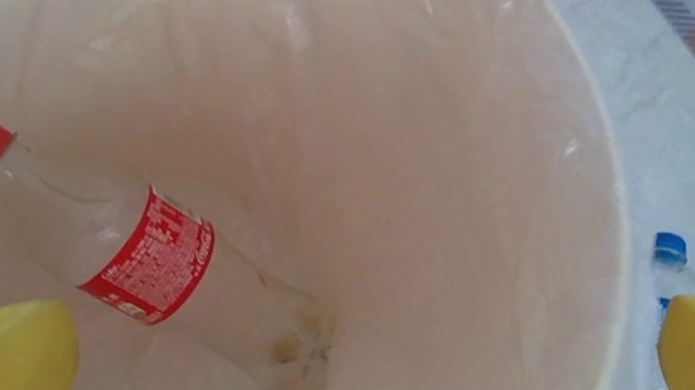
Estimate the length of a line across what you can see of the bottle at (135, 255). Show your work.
Real span ≈ 5.7 cm
Endpoints: (109, 303), (167, 198)
Span in pixels = sqrt((167 - 109)^2 + (303 - 198)^2) = 120 px
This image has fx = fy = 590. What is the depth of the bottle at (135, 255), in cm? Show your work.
Depth = focal length * real span / span in pixels = 590 * 5.7 / 120 = 28.0 cm
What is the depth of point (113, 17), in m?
0.26
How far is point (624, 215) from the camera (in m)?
0.16
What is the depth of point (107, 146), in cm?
31.7
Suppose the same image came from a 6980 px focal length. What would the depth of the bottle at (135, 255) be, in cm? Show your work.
Depth = focal length * real span / span in pixels = 6980 * 5.7 / 120 = 331.6 cm
